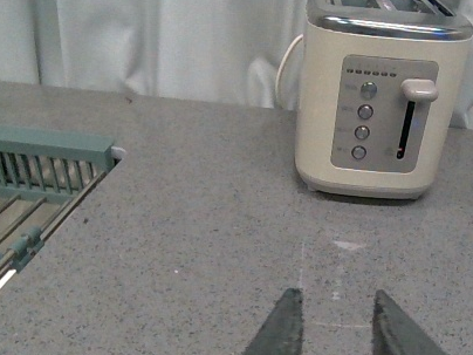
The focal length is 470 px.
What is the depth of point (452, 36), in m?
0.402
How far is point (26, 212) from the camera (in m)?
0.594
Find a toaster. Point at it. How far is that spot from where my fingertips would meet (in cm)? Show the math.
Where the fingertips would meet: pixel (335, 302), depth ~ 10.2 cm
Toaster: pixel (385, 47), depth ~ 40.2 cm
Forward = object depth - fingertip depth = 40.2 - 10.2 = 30.0 cm
Right of the fingertips ~ 7.4 cm
Down from the fingertips ~ -16.5 cm
Distance = sqrt(forward**2 + right**2 + down**2) = sqrt(30.0**2 + 7.4**2 + (-16.5)**2) = 35.0 cm
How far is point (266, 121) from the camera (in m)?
0.689
